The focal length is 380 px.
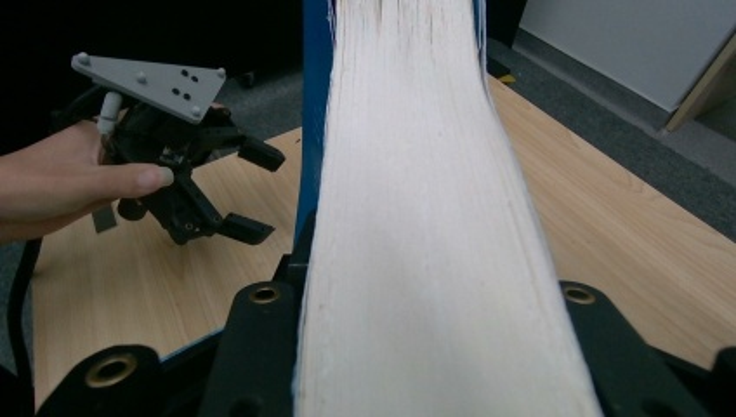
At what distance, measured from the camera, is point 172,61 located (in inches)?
49.85

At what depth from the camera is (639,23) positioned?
48.85 inches

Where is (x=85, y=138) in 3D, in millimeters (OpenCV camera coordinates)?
(-207, -52, 275)

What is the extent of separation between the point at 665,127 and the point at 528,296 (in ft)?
5.336

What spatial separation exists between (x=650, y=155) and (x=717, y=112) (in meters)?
0.395

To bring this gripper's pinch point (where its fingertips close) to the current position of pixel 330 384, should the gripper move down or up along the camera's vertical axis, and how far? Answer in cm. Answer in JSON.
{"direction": "down", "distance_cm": 1.9}

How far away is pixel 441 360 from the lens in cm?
5.9

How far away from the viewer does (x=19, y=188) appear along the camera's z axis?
251 mm

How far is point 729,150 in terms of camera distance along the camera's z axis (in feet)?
4.081

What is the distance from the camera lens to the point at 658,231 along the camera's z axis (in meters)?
0.370

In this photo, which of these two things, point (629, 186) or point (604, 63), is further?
point (604, 63)

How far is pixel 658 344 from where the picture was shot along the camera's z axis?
0.304 metres

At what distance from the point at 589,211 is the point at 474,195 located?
1.213 feet

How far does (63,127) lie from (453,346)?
33.2 centimetres

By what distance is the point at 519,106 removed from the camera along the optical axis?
0.498m

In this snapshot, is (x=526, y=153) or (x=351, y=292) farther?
(x=526, y=153)

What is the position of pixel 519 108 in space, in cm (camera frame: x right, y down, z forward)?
(20.2, -13.1, 49.5)

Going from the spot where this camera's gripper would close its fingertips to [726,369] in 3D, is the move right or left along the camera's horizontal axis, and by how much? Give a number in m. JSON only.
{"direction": "right", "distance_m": 0.046}

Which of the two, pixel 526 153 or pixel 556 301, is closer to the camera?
pixel 556 301

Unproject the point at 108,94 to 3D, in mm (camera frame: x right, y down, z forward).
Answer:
(-174, -77, 252)

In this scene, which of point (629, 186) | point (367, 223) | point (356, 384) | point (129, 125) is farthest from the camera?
point (629, 186)

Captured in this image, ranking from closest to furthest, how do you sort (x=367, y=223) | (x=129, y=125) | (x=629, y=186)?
(x=367, y=223), (x=129, y=125), (x=629, y=186)

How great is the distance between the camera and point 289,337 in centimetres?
6.1

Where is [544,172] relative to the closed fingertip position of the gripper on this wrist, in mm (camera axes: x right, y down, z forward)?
(191, -46, 311)

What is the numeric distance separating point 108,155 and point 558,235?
0.396m

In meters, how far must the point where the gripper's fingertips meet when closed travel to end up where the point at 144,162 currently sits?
0.233

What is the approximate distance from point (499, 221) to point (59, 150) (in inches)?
12.46
